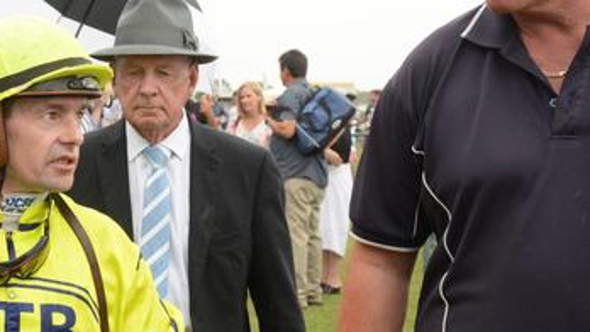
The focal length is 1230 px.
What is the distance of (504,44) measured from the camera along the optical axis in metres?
2.65

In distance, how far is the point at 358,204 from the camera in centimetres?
294

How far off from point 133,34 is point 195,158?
1.45ft

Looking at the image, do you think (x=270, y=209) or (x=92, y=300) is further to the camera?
(x=270, y=209)

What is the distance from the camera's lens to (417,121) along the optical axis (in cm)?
279

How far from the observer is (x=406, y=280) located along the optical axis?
296cm

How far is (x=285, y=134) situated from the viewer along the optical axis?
11.4m

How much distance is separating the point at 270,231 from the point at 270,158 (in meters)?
0.25

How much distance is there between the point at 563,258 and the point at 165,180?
170cm

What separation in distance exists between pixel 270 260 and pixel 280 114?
751cm

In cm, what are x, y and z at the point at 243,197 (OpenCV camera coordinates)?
(-16, 10, 388)

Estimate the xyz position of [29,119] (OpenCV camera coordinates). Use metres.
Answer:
(-0.62, -0.11, 2.84)

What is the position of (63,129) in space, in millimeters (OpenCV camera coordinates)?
(-538, -85, 2848)

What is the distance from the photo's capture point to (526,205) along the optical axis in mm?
2498

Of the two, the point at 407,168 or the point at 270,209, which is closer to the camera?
the point at 407,168

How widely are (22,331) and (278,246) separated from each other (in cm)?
136

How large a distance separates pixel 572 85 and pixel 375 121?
0.52 metres

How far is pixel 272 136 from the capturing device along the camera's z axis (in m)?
12.1

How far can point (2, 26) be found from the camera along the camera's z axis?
9.41 feet

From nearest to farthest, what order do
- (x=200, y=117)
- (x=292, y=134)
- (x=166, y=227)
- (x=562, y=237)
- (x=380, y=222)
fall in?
(x=562, y=237), (x=380, y=222), (x=166, y=227), (x=292, y=134), (x=200, y=117)

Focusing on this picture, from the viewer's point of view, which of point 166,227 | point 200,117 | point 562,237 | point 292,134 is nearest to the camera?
point 562,237

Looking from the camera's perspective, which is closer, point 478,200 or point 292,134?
point 478,200

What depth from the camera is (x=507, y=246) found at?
252 cm
